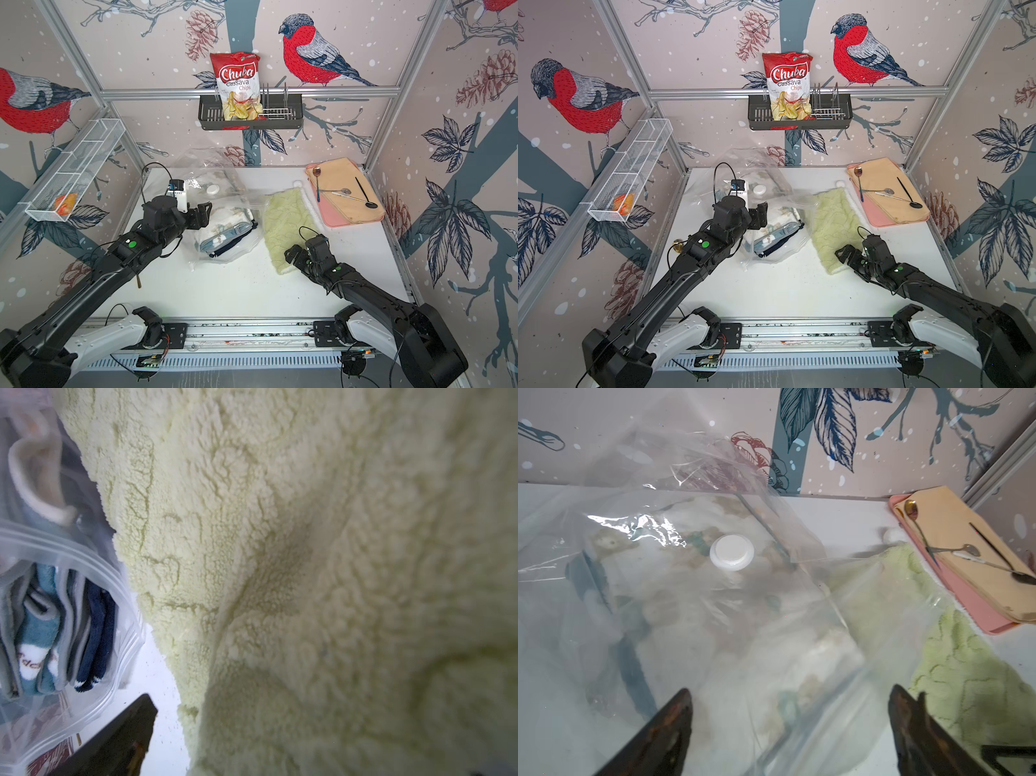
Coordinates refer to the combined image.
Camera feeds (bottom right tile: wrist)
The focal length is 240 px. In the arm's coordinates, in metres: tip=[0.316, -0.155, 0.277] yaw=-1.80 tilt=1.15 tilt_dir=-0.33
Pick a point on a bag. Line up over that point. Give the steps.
Bag: at (707, 618)
Going straight down, the gripper lands at: (748, 733)
Gap right in the picture ≈ -0.057 m
Gap up in the picture ≈ 0.096 m
Picture right, in the arm's axes = (cos(yaw), sin(yaw)) = (cos(-1.80), sin(-1.80)) = (-0.227, -0.974)
Picture up, in the arm's axes = (-sin(yaw), cos(yaw)) = (0.974, -0.227)
Move = gap right × picture right + gap up × picture up = -0.057 × (-0.227, -0.974) + 0.096 × (0.974, -0.227) = (0.106, 0.034) m
New position = tip + move = (0.316, -0.155) + (0.106, 0.034) = (0.422, -0.121) m
Distance to move = √(0.106² + 0.034²) = 0.111 m
Already lined up (within 0.02 m)? 0.111 ≥ 0.02, so no
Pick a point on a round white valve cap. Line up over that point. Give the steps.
Round white valve cap: at (732, 553)
Going straight down, the gripper lands at: (748, 733)
Gap right in the picture ≈ -0.043 m
Gap up in the picture ≈ 0.188 m
Picture right, in the arm's axes = (cos(yaw), sin(yaw)) = (cos(-1.80), sin(-1.80)) = (-0.227, -0.974)
Picture up, in the arm's axes = (-sin(yaw), cos(yaw)) = (0.974, -0.227)
Move = gap right × picture right + gap up × picture up = -0.043 × (-0.227, -0.974) + 0.188 × (0.974, -0.227) = (0.193, -0.001) m
New position = tip + move = (0.316, -0.155) + (0.193, -0.001) = (0.509, -0.156) m
Distance to move = √(0.193² + (-0.001)²) = 0.193 m
Already lined up (within 0.02 m)? 0.193 ≥ 0.02, so no
